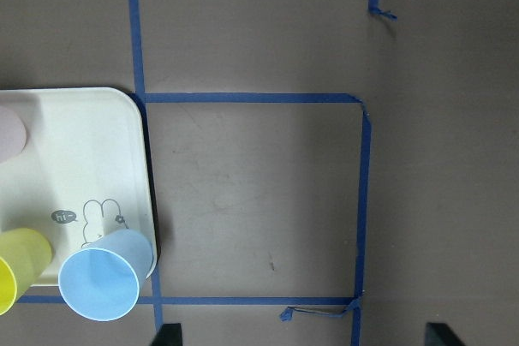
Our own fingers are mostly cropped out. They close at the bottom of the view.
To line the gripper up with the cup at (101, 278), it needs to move 20.3 cm left.
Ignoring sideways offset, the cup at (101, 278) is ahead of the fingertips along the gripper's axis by 26.1 cm.
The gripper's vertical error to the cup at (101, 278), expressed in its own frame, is 7.0 cm down.
